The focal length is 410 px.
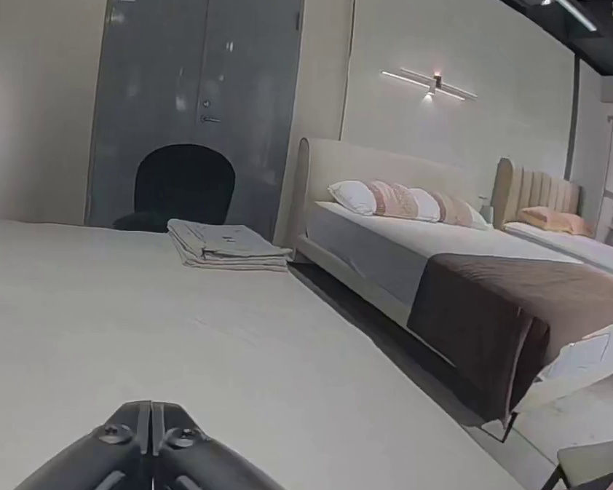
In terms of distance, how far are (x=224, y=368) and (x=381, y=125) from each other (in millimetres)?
3140

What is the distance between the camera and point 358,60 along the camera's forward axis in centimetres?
318.1

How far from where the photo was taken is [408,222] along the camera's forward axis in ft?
9.28

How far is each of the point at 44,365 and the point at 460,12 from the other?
14.148 feet

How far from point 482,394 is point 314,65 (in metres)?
2.52

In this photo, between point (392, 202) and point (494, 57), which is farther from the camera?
point (494, 57)

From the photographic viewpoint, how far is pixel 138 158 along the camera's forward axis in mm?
2644

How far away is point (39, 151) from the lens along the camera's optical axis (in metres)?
2.30

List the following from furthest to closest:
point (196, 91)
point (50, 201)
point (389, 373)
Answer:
point (196, 91), point (50, 201), point (389, 373)

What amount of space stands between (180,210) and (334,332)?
50.98 inches

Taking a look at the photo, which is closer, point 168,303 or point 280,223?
point 168,303

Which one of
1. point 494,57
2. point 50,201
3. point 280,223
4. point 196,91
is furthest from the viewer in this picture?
point 494,57

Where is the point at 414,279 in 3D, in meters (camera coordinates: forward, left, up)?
(1.980, -0.523, -0.164)

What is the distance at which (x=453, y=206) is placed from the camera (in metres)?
3.28

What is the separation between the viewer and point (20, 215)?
2.34m

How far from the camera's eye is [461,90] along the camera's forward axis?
3.70 meters

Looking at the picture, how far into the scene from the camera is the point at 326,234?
280.9 centimetres

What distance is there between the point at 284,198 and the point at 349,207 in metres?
0.60

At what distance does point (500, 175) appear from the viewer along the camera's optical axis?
4196 mm

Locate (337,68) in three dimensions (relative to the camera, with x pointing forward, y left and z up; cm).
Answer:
(313.2, -30.9, 137.1)

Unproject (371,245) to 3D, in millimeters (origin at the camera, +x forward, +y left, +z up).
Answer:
(2342, -368, -2)

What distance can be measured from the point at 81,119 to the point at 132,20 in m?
0.79

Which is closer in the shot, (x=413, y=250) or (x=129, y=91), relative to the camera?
(x=413, y=250)
